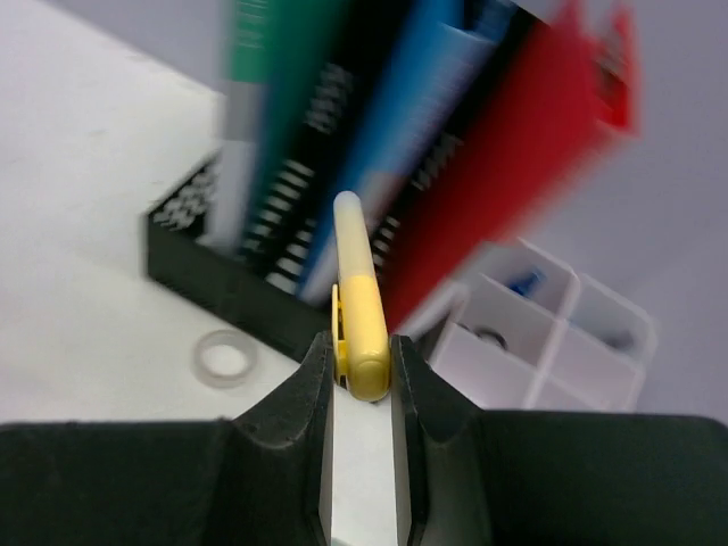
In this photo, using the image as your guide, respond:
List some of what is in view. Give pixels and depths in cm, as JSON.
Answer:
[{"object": "box", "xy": [556, 332], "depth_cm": 41.6}]

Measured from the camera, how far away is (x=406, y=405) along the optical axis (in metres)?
0.093

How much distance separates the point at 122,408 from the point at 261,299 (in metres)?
0.134

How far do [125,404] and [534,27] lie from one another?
46.0 cm

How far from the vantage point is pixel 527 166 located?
10.05 inches

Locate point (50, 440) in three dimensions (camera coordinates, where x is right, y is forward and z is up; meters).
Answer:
(-0.024, 0.033, -0.012)

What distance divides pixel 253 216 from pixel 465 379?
238 mm

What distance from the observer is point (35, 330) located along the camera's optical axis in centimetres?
35.0

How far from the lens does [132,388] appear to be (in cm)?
35.4

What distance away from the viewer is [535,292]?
44.8cm

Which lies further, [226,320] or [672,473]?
[226,320]

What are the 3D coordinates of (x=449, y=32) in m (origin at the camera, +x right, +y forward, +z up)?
(0.034, 0.189, 0.104)

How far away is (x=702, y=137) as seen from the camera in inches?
18.10

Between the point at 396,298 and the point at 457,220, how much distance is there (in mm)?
95

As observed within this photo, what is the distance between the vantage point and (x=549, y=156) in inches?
9.13

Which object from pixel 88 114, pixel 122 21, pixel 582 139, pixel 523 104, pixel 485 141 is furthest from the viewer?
pixel 122 21

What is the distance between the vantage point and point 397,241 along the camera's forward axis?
502mm

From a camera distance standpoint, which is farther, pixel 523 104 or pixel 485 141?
pixel 485 141
